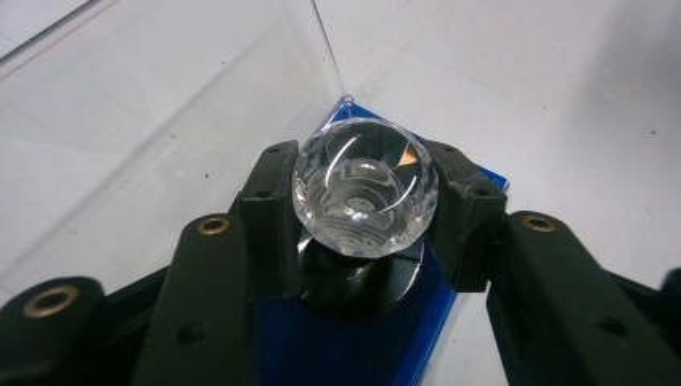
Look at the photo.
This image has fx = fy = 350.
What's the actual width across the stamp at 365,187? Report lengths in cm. 3.5 cm.
